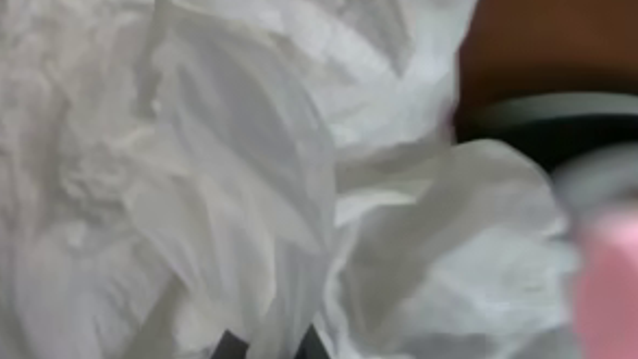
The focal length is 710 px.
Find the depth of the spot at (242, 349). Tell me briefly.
0.083m from the camera.

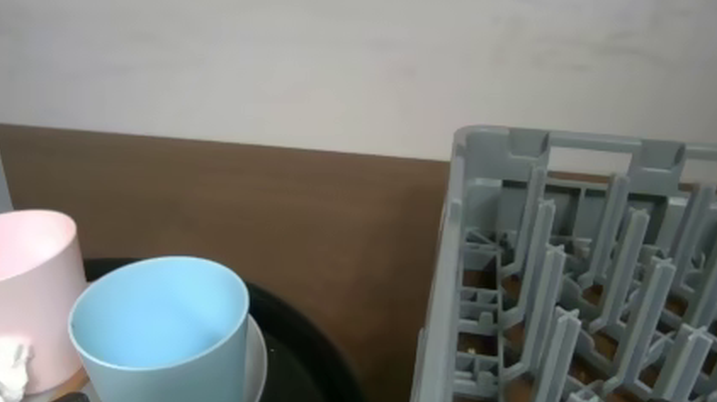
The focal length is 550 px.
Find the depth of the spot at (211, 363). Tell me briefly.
0.220m from the camera.

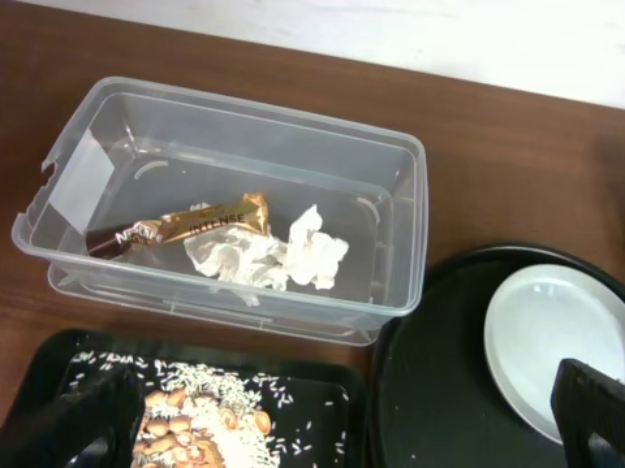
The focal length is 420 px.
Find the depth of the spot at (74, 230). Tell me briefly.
0.402m from the camera.

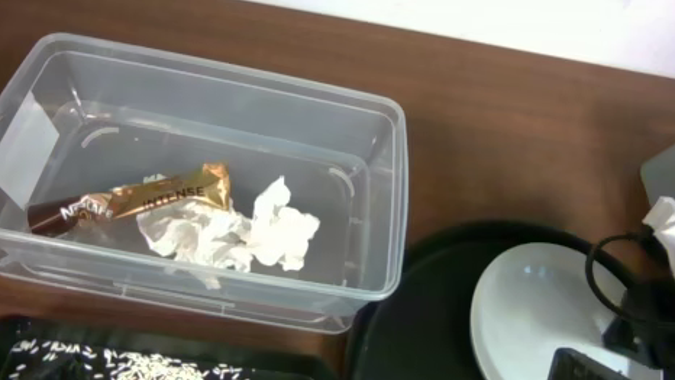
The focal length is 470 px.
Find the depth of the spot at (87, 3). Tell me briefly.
0.554m from the camera.

